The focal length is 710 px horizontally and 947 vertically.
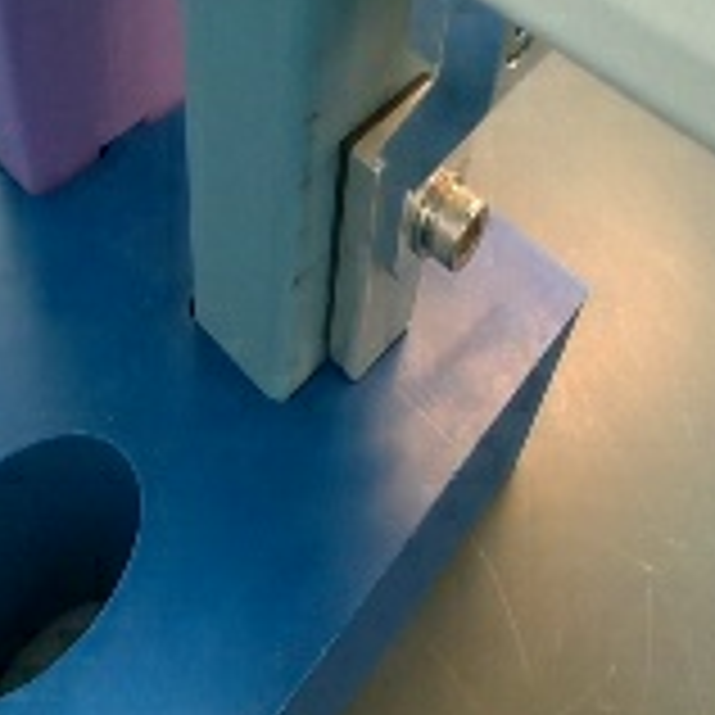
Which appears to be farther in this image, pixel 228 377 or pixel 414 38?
pixel 228 377

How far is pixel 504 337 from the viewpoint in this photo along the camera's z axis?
0.151 m

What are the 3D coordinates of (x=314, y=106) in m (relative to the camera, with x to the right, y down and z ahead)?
(-0.007, -0.028, 0.109)

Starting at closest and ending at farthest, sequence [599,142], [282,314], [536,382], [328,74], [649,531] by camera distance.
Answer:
[328,74] < [282,314] < [536,382] < [649,531] < [599,142]

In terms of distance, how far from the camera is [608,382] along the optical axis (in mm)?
217

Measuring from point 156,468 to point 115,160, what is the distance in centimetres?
6.7

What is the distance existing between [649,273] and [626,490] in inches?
2.73

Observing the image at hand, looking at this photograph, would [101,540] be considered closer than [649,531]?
Yes

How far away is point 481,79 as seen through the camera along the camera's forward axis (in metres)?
0.105

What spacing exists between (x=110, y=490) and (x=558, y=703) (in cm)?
10.6

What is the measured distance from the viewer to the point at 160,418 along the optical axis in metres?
0.127

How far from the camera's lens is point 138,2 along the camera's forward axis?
15.6cm

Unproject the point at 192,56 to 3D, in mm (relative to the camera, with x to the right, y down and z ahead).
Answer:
(-27, -37, 116)

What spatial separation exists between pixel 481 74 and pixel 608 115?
0.203m

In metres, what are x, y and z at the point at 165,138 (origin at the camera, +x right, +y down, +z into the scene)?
(-0.047, -0.040, 0.169)

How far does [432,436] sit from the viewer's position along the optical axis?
13.4 centimetres

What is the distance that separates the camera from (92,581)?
14.9 cm

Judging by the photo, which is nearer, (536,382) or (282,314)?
(282,314)

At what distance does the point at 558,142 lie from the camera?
27.5 centimetres

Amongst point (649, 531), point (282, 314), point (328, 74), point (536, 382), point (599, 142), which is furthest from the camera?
point (599, 142)

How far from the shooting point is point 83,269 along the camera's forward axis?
0.144 meters

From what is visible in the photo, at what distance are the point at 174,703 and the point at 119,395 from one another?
1.83 inches

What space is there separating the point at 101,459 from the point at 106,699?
0.120 ft
